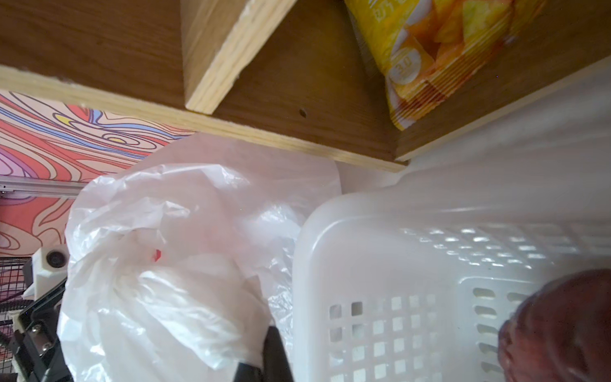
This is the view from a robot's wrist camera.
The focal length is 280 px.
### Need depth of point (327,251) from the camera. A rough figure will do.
around 6 in

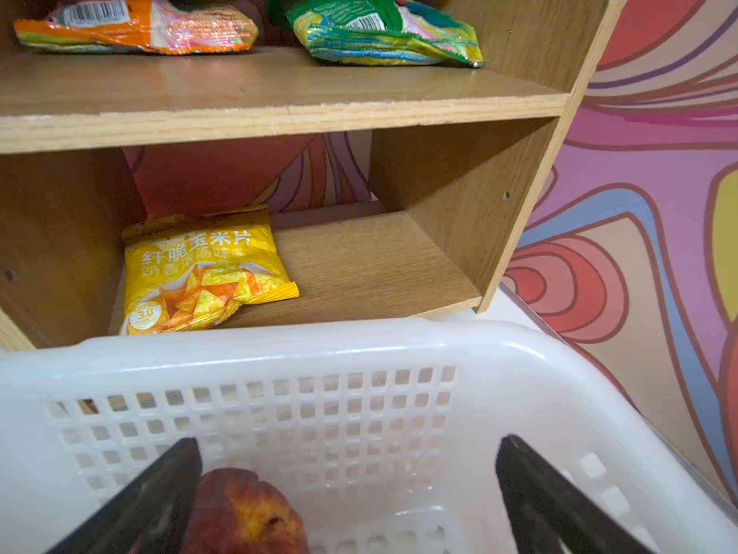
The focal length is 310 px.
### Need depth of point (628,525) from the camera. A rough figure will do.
around 4 in

